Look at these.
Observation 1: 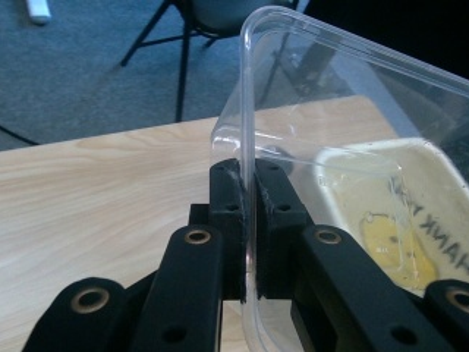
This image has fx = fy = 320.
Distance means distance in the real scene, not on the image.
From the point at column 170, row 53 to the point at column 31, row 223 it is 122 centimetres.
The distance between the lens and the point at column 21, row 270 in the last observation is 27 centimetres.
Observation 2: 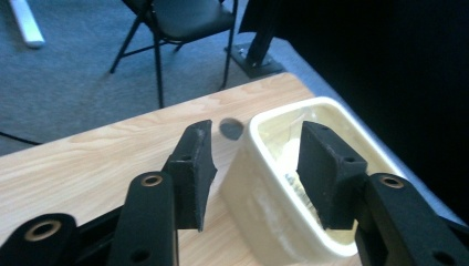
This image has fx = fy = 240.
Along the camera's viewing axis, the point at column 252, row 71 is 151 centimetres out.
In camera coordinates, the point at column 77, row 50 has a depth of 124 centimetres.
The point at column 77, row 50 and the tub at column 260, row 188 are 138 centimetres apart.
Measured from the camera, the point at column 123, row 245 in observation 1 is 31 centimetres away.
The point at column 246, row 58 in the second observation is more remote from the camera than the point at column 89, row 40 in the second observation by 26 centimetres.
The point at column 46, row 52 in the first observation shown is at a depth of 115 centimetres.
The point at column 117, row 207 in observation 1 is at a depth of 32 centimetres.
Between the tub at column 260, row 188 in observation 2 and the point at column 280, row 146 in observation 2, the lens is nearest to the tub at column 260, row 188 in observation 2.
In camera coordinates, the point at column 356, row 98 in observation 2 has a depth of 124 centimetres.
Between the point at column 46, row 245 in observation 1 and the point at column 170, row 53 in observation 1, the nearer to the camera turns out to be the point at column 46, row 245 in observation 1.
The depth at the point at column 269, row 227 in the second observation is 27 centimetres.
